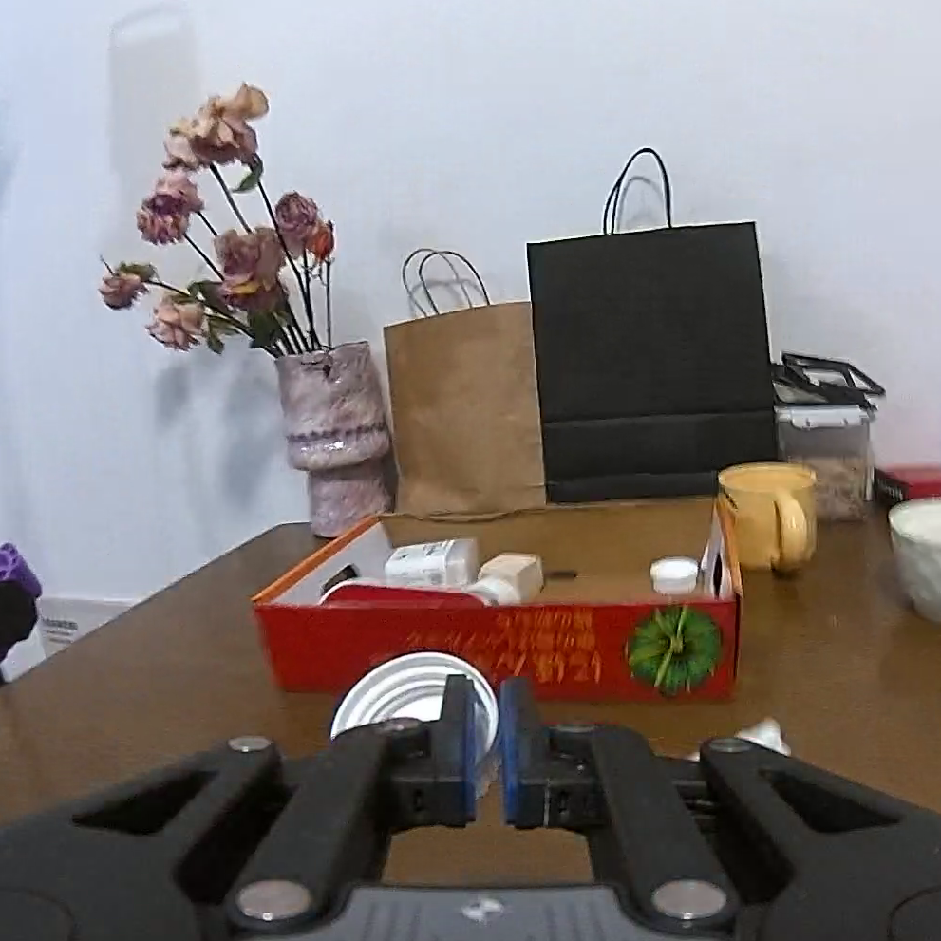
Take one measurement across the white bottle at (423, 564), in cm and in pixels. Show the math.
True size: about 8.2 cm
Endpoints: (385, 564), (477, 564)
Size in pixels = 477 - 385 = 92 px
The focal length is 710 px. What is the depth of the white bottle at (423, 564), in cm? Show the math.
Depth = focal length * true size / size in pixels = 710 * 8.2 / 92 = 63.3 cm
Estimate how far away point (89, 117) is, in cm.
95.8
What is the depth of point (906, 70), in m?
0.607
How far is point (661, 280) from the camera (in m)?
0.693
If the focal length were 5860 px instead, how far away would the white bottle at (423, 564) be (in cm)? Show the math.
Depth = focal length * true size / size in pixels = 5860 * 8.2 / 92 = 522.3 cm
